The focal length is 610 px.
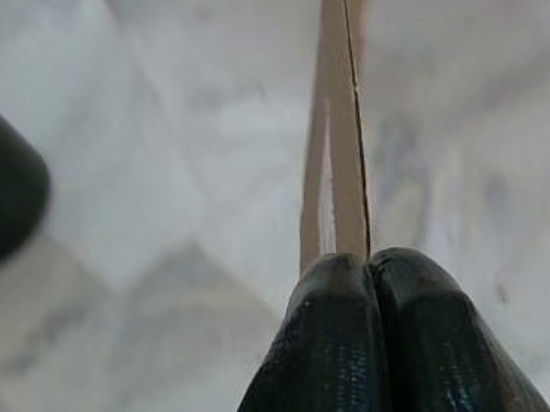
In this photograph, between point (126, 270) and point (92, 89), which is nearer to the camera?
point (126, 270)

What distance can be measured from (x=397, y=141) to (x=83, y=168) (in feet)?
1.571

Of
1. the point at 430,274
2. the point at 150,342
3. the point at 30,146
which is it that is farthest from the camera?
the point at 30,146

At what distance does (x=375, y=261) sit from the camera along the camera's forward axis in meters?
0.089

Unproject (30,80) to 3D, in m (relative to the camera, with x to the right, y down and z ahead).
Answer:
(-0.407, -0.210, 1.049)

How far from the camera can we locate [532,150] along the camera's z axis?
78.8cm

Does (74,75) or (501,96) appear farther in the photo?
(74,75)

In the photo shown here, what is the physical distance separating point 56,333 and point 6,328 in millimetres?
81

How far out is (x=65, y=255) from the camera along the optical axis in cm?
90.3

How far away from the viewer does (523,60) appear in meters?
0.841

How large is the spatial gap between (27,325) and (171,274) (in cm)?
22.5

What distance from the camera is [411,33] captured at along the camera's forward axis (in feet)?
2.935

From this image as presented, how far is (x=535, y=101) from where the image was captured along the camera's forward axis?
2.676 feet

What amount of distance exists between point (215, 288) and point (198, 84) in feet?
1.071

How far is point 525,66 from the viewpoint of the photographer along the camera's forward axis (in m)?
0.837

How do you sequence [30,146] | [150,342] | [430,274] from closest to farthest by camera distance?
[430,274], [150,342], [30,146]

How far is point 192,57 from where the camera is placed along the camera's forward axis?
3.191ft

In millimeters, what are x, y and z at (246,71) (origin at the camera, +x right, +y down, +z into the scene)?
(-43, -205, 935)

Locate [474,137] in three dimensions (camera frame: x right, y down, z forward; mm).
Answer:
(272, -94, 811)

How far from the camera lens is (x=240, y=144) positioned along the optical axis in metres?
0.885

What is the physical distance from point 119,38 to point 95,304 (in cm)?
45.1

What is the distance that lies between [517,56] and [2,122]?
0.736 m
